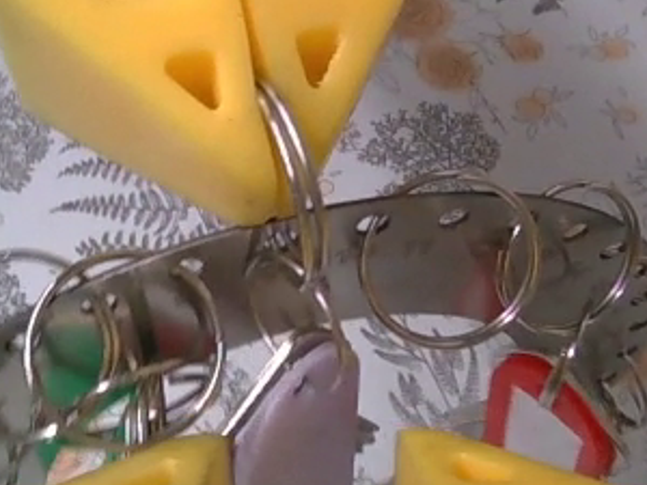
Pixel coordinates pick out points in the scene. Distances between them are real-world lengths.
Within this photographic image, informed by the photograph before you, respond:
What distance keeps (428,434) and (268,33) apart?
4.4cm

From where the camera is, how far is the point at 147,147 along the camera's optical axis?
0.090 metres

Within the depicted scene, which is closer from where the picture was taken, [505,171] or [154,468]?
[154,468]

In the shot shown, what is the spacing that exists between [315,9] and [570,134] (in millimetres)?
302

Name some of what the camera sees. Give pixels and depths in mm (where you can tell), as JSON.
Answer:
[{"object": "small ring", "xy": [292, 147]}, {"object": "keyring", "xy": [410, 218]}, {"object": "pale tag", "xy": [296, 464]}, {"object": "desk", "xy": [643, 1], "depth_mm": 415}]

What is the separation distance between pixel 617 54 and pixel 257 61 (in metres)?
0.349

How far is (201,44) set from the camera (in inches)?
3.20

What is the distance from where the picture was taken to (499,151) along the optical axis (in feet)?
1.176

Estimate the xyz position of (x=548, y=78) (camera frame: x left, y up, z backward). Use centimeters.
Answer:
(-10.3, 7.5, -38.3)

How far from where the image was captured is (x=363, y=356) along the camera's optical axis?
305 mm

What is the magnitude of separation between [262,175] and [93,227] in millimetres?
259

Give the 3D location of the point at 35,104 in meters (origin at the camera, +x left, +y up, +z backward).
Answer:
(0.035, 0.017, -0.100)

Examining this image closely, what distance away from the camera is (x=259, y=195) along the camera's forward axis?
0.284ft

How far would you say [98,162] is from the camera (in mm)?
347

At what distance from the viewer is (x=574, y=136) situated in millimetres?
365

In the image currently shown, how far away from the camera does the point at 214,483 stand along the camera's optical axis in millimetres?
84
